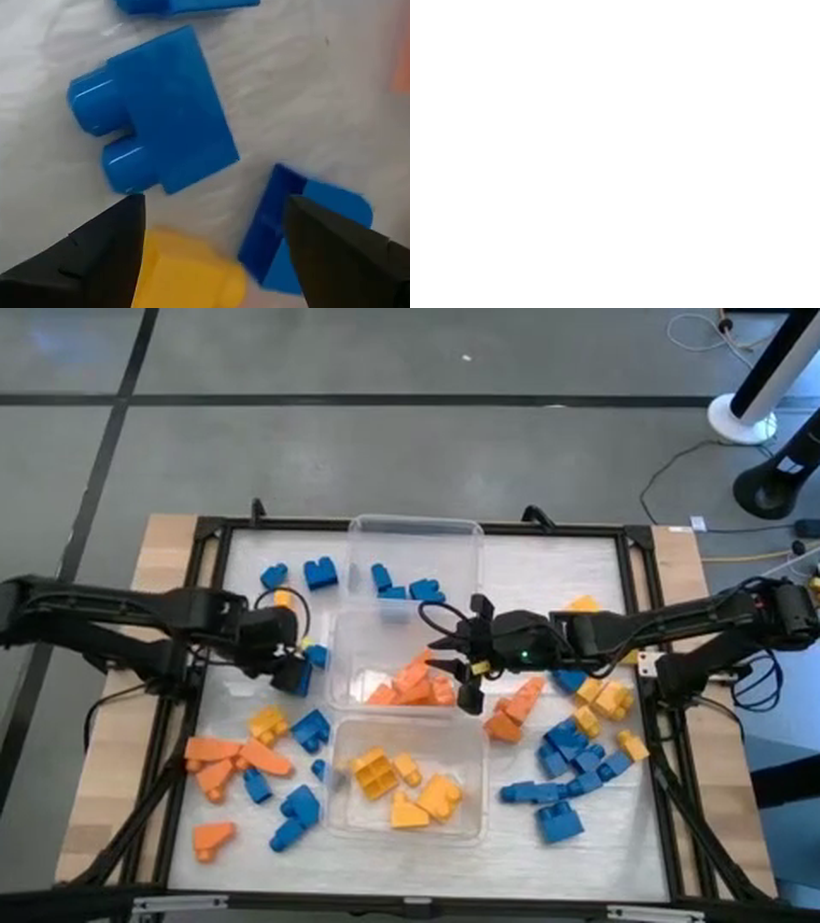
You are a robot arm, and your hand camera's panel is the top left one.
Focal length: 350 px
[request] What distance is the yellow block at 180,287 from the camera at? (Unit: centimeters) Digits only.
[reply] 16.8
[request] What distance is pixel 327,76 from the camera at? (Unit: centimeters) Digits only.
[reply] 20.9
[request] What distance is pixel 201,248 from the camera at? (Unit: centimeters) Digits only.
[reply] 19.2
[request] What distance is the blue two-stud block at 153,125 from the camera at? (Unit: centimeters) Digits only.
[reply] 14.7
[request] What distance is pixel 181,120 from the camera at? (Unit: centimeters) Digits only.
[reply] 15.0
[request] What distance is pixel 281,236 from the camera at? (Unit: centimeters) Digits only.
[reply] 18.7
